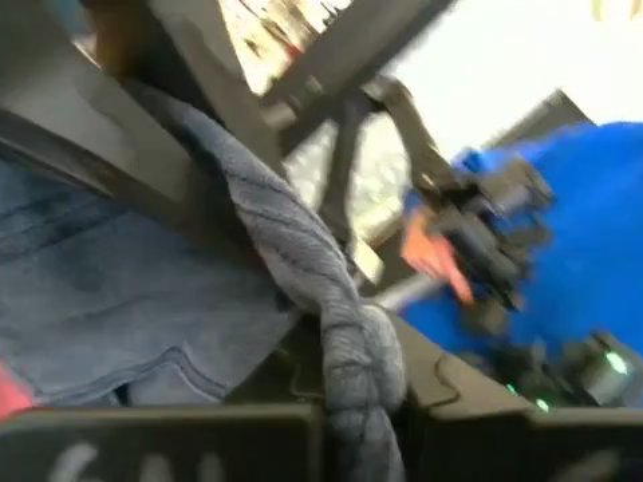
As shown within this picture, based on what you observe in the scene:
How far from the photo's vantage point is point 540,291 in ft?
2.187

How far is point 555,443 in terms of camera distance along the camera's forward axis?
0.036 metres

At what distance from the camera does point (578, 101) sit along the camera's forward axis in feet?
6.619

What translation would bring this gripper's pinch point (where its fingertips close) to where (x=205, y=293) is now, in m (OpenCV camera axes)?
(-0.042, -0.005, 0.016)

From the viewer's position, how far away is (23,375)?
0.127 metres

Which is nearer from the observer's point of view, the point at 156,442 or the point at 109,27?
the point at 156,442

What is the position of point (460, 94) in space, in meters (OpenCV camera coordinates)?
(0.694, -0.735, 2.187)

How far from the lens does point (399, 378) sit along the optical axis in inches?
2.70

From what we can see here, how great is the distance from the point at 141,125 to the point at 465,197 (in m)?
0.592

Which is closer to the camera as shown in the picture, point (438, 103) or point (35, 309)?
point (35, 309)

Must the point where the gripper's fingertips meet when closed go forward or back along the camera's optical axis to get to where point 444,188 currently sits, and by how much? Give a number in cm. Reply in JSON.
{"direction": "forward", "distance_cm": 52.6}

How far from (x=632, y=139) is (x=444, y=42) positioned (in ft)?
5.625

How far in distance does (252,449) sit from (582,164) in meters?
0.824

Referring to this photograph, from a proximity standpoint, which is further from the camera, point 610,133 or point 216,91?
point 610,133

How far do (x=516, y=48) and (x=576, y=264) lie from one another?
6.074ft

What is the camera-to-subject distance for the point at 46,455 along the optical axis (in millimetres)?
34

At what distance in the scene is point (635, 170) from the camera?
67.7cm

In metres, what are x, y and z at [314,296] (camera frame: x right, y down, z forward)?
(-0.002, 0.011, 0.089)

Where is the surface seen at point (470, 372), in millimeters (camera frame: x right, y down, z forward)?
(24, 21, 70)

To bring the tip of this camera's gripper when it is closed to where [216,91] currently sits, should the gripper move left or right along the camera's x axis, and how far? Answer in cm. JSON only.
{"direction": "left", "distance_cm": 3.0}

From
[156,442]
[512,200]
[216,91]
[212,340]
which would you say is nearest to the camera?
[156,442]

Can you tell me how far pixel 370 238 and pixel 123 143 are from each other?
7.252 feet

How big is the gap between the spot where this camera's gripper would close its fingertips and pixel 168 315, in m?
0.056

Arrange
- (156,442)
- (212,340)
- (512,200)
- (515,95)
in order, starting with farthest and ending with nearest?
1. (515,95)
2. (512,200)
3. (212,340)
4. (156,442)

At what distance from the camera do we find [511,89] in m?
2.126

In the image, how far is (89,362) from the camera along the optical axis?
0.128 metres

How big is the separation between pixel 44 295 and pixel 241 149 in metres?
0.082
